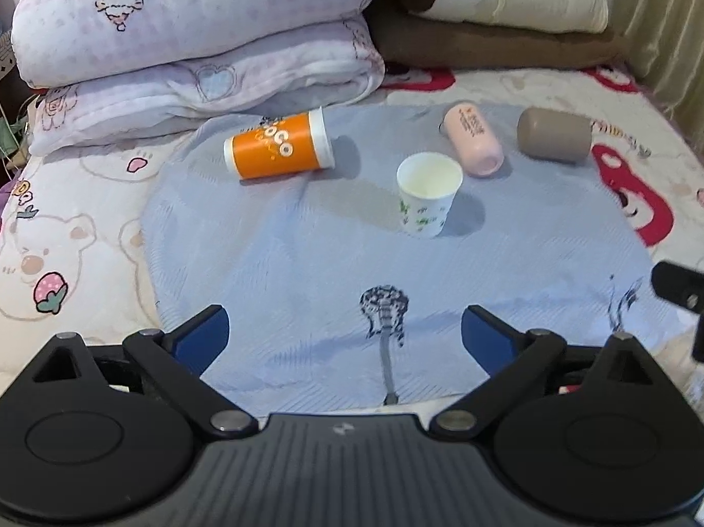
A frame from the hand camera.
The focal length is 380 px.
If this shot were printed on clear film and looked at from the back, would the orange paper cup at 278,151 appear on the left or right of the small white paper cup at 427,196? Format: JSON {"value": "right"}
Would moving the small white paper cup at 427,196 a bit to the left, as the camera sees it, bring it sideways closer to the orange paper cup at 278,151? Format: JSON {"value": "yes"}
